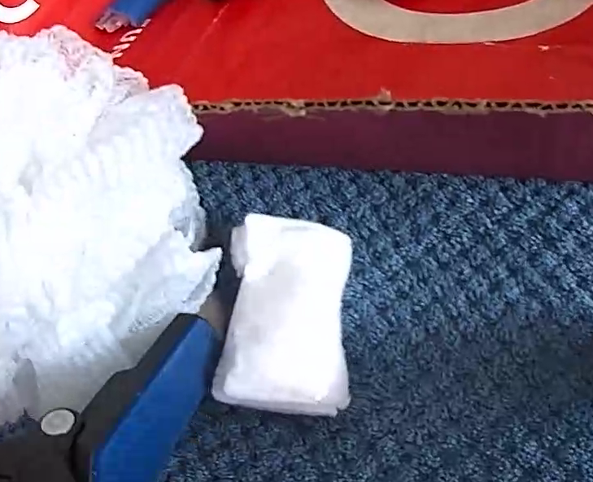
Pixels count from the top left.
**Question:** Estimate depth: the surface at 471,93. [cm] Round it. Just the number.
**Answer:** 15

**Question:** Estimate depth: the surface at 403,129. [cm] Round it. Just the number.
**Answer:** 11

**Question:** Estimate depth: the surface at 495,421. [cm] Round it. Just the number.
**Answer:** 10

**Question:** Estimate depth: the surface at 428,210. [cm] Round it. Just the number.
**Answer:** 13

